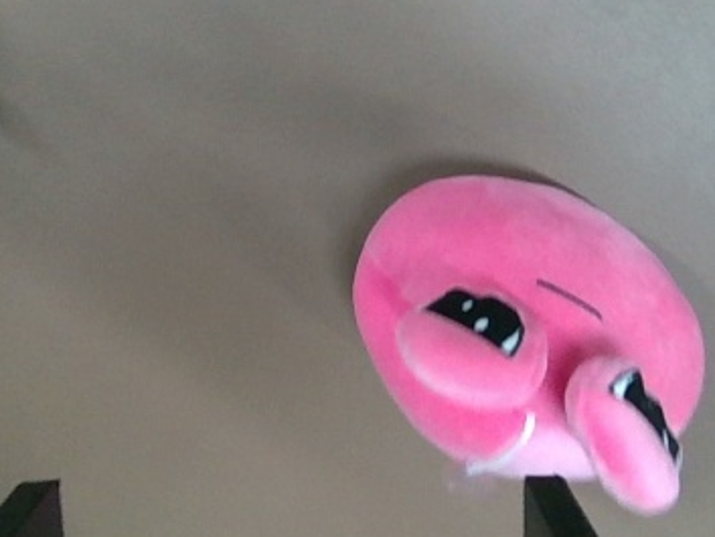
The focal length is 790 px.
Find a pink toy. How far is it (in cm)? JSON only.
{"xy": [527, 329], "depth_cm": 32.3}
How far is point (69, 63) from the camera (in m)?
0.547
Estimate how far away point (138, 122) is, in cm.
54.0
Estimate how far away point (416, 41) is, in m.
0.479
